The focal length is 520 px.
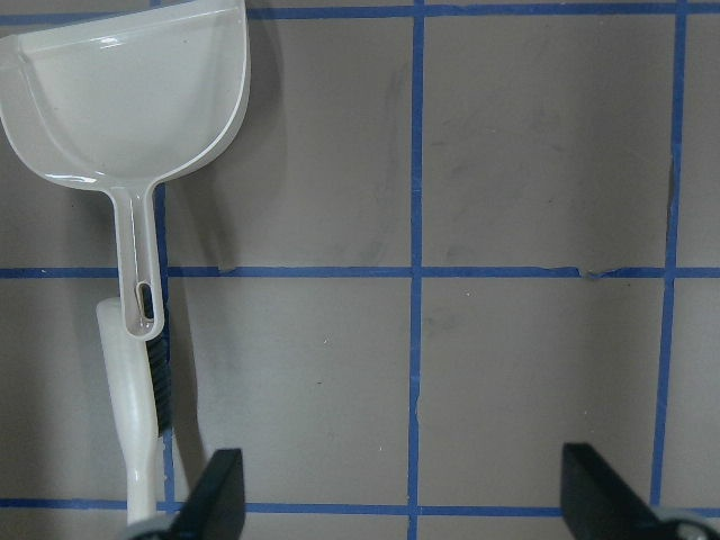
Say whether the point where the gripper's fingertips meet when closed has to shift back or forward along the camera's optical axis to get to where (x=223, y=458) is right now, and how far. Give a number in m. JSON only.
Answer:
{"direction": "back", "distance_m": 0.022}

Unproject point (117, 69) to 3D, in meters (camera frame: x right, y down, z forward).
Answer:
(-0.225, -0.187, 0.480)

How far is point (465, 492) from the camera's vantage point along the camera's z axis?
20.17 inches

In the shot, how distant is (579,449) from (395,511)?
0.424 meters

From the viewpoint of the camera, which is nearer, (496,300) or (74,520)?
(496,300)

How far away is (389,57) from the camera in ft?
1.563

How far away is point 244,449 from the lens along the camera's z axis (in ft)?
1.690

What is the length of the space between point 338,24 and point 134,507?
0.466 metres

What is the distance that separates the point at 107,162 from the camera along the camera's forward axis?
1.593 feet

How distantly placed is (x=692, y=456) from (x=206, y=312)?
49.0cm

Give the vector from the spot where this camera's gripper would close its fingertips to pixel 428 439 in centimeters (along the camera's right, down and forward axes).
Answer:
(5.2, 10.5, 34.8)

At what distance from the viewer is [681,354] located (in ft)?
1.617

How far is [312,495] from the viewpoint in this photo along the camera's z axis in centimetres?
51.7

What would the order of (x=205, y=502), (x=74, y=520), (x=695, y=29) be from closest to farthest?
(x=205, y=502), (x=695, y=29), (x=74, y=520)

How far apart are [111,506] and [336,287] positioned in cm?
32.0

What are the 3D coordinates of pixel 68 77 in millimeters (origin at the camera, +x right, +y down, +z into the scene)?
(-270, -179, 479)

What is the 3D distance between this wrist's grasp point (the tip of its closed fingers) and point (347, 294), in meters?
0.340

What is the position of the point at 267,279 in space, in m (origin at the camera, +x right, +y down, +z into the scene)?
(-0.090, 0.007, 0.499)

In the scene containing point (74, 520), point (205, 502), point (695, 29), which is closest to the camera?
point (205, 502)

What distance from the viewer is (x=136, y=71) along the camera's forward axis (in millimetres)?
480

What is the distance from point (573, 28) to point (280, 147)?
0.938 ft

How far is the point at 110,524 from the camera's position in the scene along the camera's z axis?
1.729 ft

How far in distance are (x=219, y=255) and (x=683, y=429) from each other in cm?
47.5

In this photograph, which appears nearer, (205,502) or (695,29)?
(205,502)

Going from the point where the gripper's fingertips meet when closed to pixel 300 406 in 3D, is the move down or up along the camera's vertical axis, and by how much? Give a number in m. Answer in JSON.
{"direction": "down", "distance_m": 0.074}

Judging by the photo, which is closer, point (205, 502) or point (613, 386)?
point (205, 502)

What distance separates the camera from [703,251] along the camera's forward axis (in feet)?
1.585
